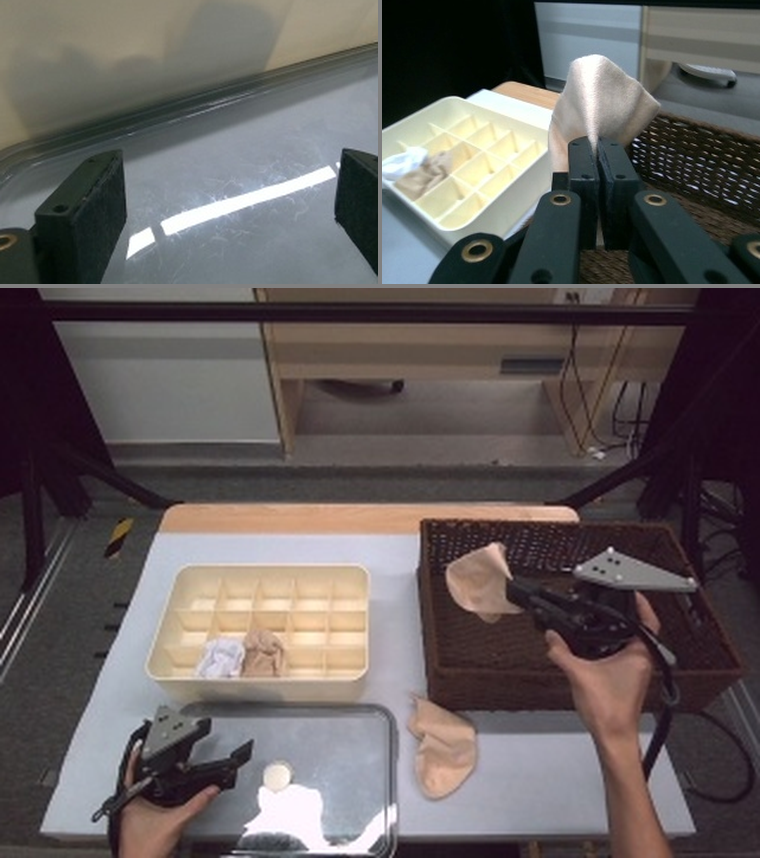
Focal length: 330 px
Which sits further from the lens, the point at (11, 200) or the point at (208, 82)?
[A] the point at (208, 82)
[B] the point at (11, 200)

A

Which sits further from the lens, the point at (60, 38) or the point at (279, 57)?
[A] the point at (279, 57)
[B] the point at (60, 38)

A

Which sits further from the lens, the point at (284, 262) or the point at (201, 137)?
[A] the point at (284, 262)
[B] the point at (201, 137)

B

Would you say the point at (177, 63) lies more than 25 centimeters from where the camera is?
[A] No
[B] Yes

A

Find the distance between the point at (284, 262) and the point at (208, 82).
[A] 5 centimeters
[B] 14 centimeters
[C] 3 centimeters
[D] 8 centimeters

D

